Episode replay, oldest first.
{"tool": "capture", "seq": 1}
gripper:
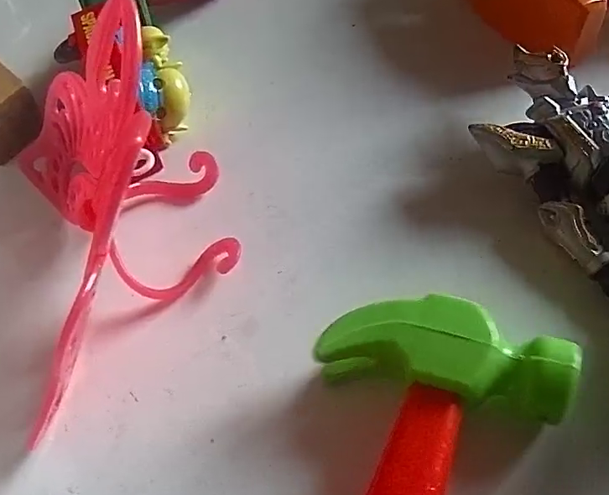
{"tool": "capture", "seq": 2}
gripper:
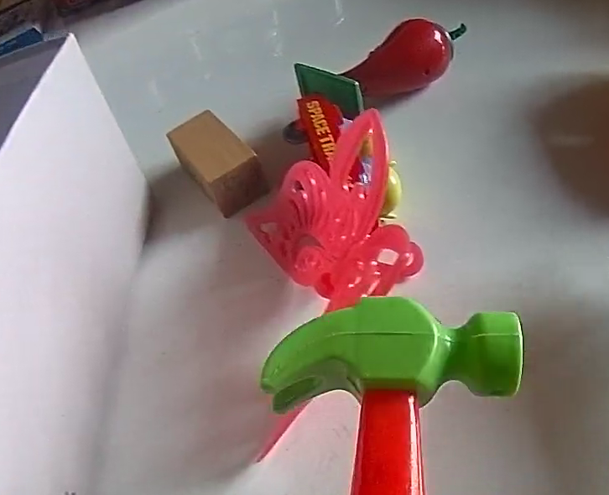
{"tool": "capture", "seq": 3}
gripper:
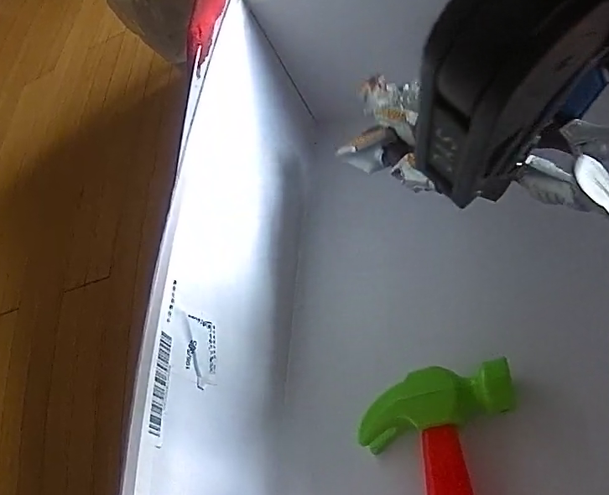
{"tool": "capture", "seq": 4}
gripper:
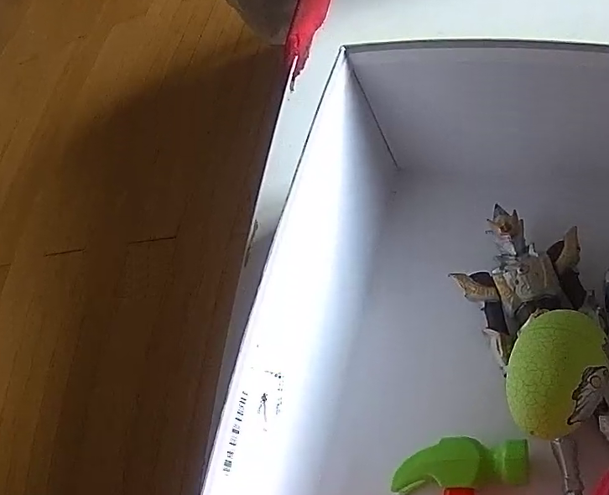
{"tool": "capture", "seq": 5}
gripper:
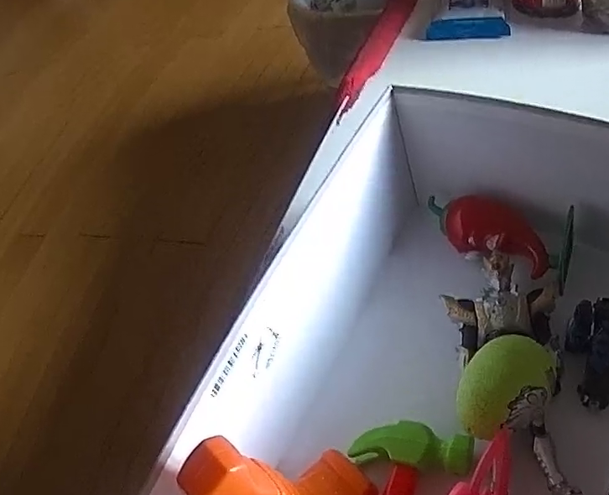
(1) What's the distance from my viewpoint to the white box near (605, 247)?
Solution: 40.7 centimeters
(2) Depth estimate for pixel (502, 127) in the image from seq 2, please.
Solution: 34.7 centimeters
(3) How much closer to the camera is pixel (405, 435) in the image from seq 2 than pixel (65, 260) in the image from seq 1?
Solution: 7.4 centimeters
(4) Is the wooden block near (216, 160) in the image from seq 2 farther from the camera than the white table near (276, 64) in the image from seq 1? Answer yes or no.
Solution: Yes
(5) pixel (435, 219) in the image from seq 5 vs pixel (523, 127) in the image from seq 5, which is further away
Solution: Pixel (435, 219) in the image from seq 5
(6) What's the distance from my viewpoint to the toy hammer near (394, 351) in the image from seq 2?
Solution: 16.2 centimeters
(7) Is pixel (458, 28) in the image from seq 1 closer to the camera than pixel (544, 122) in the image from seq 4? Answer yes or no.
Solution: Yes
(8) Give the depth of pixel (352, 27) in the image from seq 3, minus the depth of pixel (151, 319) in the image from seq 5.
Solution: -57.8 centimeters
